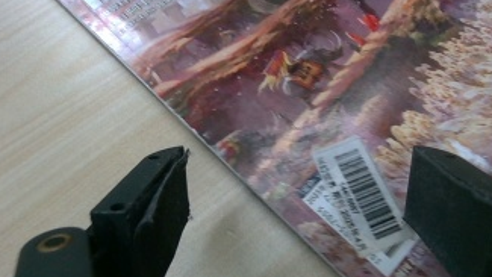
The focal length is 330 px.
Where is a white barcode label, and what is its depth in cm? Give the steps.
Location: (362, 200)
Opposite edges: (335, 145), (385, 247)
Apparent span = sqrt((385 - 335)**2 + (247 - 145)**2) = 114 px
Real span ~ 4.0 cm
Distance = focal length * real span / apparent span = 330 * 4.0 / 114 = 11.6 cm
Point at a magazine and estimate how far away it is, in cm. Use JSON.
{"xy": [324, 62], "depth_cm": 14.1}
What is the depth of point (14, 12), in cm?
18.6
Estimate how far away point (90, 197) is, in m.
0.130
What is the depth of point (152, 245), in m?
0.073
